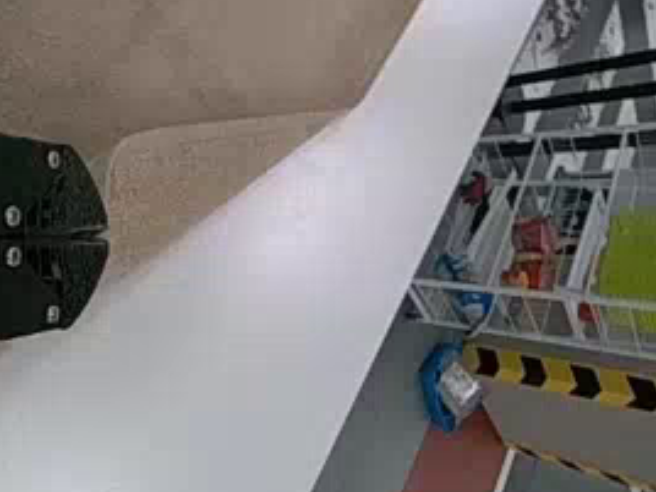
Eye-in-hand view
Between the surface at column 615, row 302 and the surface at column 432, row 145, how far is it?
Close to 1.19 m.

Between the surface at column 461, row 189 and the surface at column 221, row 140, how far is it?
Close to 1.95 m.

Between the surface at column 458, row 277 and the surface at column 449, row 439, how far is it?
Close to 0.90 m.

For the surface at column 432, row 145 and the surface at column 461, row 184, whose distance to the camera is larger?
the surface at column 461, row 184

